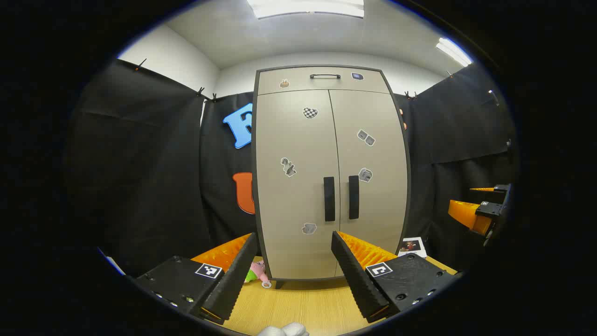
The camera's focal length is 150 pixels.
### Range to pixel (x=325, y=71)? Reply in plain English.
17.1 inches, roughly.

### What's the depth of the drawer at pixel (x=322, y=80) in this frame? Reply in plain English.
Roughly 17.1 inches from the viewpoint.

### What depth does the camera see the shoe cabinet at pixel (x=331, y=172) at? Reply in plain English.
It's 16.7 inches away.

